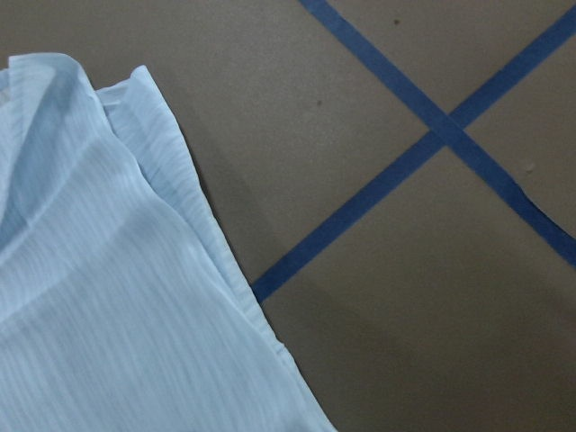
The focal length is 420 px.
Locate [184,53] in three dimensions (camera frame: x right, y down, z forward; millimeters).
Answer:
(-57, -89, 229)

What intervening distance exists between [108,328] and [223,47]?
0.157 m

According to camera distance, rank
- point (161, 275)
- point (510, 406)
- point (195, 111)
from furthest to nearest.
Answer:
point (195, 111) → point (161, 275) → point (510, 406)

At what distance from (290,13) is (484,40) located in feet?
0.321

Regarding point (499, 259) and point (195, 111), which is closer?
point (499, 259)

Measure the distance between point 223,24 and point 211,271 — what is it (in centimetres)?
13.5

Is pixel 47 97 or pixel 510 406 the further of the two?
pixel 47 97

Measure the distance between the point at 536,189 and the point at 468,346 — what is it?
74mm

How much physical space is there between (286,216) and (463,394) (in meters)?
0.108

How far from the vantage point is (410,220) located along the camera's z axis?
189mm

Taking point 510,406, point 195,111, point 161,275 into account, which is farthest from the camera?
point 195,111

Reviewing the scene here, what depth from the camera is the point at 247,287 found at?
0.187m

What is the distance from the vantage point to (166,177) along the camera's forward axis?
206mm

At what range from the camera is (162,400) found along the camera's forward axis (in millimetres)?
192

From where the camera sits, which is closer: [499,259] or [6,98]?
[499,259]

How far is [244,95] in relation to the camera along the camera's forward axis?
0.217 metres

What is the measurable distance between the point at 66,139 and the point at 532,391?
257 mm

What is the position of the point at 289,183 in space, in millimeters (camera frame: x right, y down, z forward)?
(0, -15, 204)

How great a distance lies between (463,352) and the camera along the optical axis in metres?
0.176

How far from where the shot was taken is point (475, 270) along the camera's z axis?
0.180 m

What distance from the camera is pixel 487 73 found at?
193mm

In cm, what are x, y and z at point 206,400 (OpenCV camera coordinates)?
(-3.7, 8.3, 18.5)

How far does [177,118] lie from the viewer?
0.223 m
